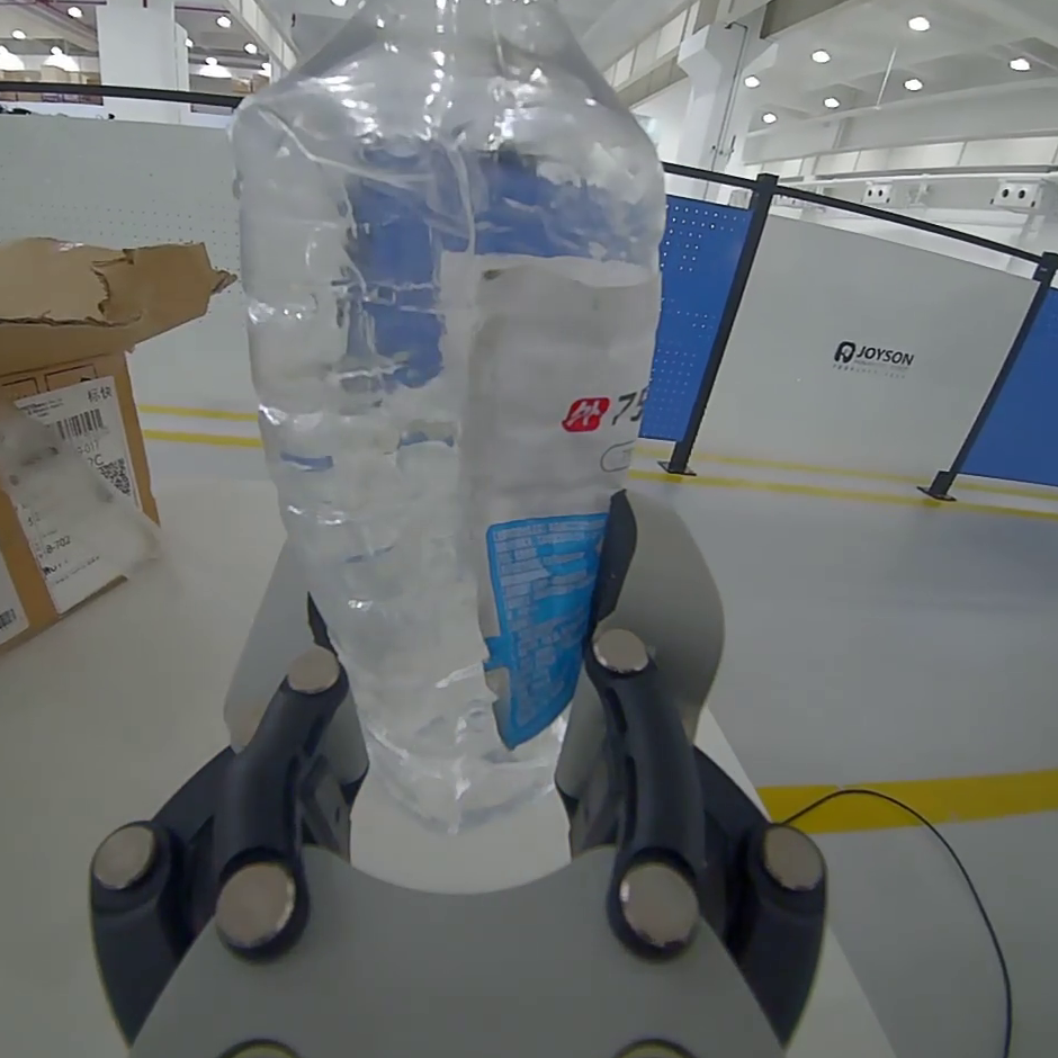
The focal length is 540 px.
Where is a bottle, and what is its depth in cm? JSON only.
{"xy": [446, 287], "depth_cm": 7.1}
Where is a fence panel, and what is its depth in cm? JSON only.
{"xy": [862, 287], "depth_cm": 208.1}
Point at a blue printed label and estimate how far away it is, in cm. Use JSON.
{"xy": [541, 591], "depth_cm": 9.4}
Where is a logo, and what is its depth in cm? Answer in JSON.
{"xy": [871, 356], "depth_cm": 222.0}
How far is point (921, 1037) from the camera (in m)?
0.690
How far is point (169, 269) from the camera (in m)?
0.368
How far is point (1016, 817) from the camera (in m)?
1.046
